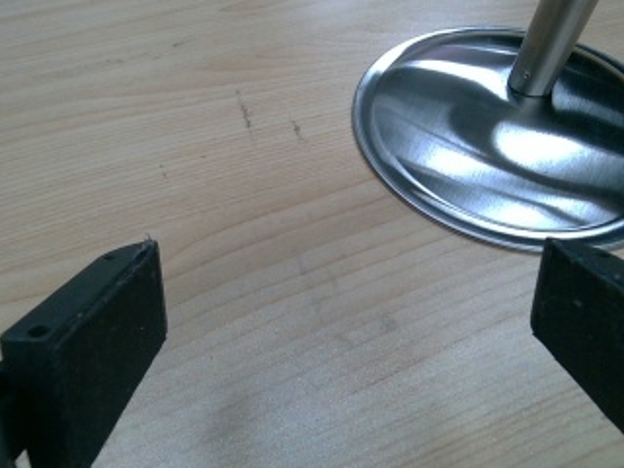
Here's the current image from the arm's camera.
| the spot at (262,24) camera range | 24.9 cm. |
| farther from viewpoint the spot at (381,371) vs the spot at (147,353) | The spot at (381,371). |
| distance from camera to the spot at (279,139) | 19.6 cm. |
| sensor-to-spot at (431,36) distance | 22.9 cm. |
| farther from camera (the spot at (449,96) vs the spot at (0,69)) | The spot at (0,69). |
